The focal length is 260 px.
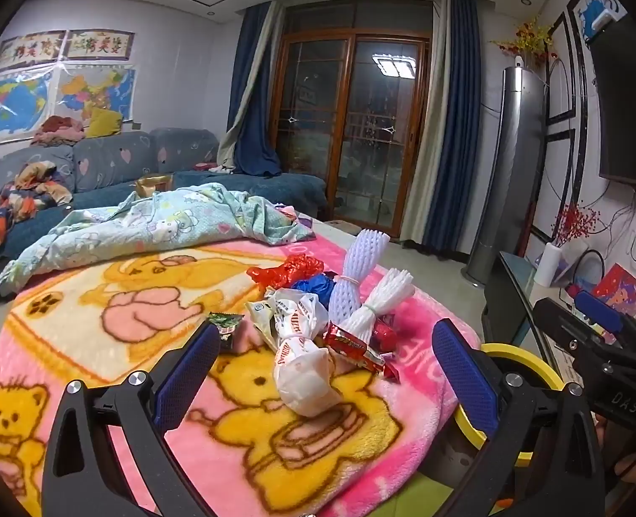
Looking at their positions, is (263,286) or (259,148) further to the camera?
(259,148)

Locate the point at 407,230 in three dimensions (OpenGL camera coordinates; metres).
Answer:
(0.801, 0.249, -2.213)

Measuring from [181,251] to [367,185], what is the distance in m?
2.343

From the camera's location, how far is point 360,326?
0.298 meters

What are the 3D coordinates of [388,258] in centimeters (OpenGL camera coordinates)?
(56.9, -0.2, -204.9)

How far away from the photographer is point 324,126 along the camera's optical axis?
2.496 meters

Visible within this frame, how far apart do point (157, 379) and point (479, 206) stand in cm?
240.5

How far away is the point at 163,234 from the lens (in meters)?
0.502

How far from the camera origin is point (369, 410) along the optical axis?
226mm

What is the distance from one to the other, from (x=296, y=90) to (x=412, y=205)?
5.961 ft

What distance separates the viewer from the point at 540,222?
1356 millimetres

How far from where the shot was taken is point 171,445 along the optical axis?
0.525ft

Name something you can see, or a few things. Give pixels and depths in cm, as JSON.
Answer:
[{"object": "knotted white bag", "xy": [302, 361], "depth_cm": 20.4}, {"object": "green wrapper", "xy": [226, 323], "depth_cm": 32.1}, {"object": "blue bag", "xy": [314, 286], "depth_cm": 37.1}, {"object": "red bag", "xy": [289, 271], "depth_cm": 42.6}, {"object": "pink blanket", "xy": [125, 323], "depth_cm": 28.9}, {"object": "light-green cartoon quilt", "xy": [154, 227], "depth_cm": 49.5}]

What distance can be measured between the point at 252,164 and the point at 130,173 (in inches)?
49.92

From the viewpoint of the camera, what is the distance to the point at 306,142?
8.747 ft

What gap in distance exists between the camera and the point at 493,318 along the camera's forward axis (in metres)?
1.072

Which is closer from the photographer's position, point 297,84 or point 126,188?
point 126,188

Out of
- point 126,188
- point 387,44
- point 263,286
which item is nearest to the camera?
point 263,286
